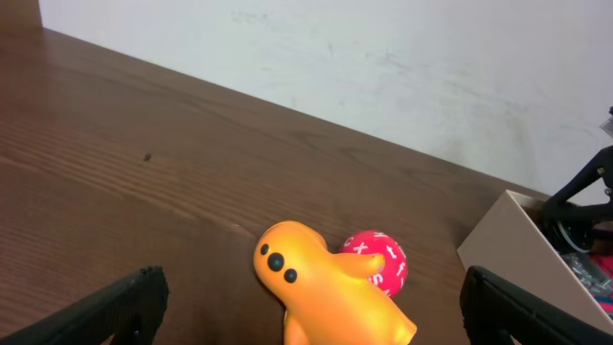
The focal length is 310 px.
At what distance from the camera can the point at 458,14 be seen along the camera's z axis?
0.487 meters

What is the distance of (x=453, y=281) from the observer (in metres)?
0.351

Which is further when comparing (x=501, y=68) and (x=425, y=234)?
(x=501, y=68)

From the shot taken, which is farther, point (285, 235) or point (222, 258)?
point (222, 258)

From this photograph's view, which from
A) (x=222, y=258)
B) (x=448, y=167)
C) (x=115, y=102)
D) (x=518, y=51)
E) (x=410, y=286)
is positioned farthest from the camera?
(x=448, y=167)

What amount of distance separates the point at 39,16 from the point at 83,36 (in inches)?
3.06

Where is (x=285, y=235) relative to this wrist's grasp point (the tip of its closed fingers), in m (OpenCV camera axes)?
(-0.017, 0.015, 0.152)

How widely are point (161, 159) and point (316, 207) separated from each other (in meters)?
0.195

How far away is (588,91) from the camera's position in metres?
0.529

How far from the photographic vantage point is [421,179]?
1.738 feet

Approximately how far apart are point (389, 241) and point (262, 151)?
0.778 ft

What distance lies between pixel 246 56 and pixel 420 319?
0.489 meters

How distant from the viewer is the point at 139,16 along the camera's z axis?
0.541 meters

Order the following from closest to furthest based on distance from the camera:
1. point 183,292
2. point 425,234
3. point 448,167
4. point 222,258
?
point 183,292
point 222,258
point 425,234
point 448,167

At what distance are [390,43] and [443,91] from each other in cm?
13.1

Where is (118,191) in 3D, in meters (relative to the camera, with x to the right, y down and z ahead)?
(-0.191, 0.018, 0.310)

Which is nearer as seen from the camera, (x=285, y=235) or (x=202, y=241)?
(x=285, y=235)

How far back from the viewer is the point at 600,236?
30.5cm

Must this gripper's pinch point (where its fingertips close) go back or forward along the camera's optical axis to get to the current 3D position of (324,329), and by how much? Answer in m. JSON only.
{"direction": "forward", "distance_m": 0.123}

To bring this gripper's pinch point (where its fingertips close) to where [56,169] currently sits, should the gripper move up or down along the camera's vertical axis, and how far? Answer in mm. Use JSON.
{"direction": "up", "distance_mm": 38}

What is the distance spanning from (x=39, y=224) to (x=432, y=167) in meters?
0.564

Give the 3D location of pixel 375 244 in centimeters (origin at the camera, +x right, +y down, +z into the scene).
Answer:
(5.9, 6.3, 27.3)

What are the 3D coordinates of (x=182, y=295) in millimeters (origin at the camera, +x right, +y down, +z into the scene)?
(-100, 97, 245)

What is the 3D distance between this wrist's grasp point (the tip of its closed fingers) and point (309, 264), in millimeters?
141

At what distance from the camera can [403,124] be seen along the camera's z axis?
596 mm

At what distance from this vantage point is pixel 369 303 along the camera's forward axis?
8.64 inches

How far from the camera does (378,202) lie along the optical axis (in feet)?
1.422
